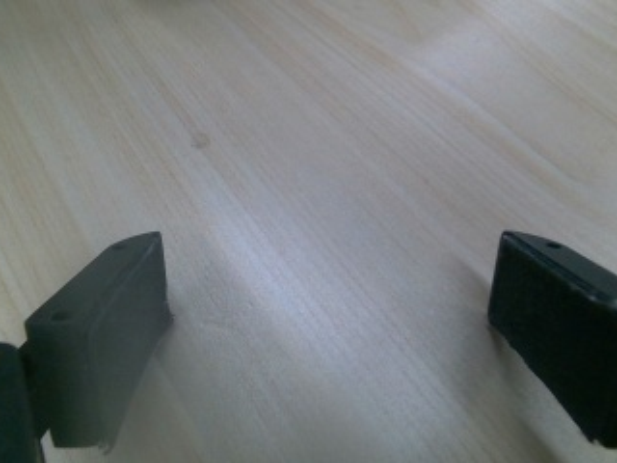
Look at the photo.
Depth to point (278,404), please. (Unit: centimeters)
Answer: ~9.2 centimeters
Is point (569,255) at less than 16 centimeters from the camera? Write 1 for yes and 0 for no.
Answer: 1
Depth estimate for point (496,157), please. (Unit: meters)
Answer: ~0.127 meters
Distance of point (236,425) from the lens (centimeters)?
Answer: ~9.0 centimeters
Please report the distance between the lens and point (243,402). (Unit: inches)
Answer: ~3.6 inches
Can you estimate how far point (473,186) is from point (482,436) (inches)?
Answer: ~2.6 inches
